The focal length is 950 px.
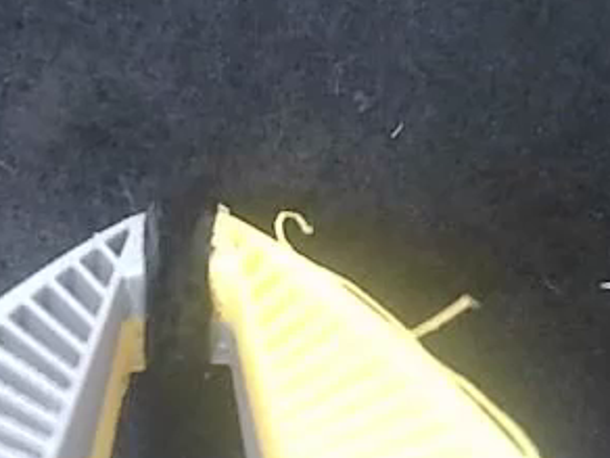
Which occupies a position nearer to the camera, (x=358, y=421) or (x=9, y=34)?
(x=358, y=421)

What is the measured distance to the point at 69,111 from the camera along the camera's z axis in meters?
0.127

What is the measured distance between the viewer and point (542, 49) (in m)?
0.135

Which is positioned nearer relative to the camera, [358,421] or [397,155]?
[358,421]

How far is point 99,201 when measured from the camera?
5.07 inches

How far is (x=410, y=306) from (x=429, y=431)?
45 mm

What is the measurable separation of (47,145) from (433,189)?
0.054 m

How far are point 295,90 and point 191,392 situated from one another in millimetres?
43

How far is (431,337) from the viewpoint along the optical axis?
138 millimetres

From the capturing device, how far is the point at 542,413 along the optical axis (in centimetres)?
14.1

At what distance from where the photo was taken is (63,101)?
126mm

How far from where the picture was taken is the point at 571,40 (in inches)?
5.34

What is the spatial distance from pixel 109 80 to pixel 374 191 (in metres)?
0.040

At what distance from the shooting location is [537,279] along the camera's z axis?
0.139 m

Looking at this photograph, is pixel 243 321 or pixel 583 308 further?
pixel 583 308

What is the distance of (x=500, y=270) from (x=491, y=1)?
0.038 meters

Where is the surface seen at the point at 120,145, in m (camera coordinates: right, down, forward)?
(-0.025, -0.011, 0.128)

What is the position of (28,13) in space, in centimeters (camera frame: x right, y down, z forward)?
(-3.7, -2.9, 12.4)

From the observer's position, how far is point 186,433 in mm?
134

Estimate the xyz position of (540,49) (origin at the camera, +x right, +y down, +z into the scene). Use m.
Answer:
(0.033, -0.025, 0.135)
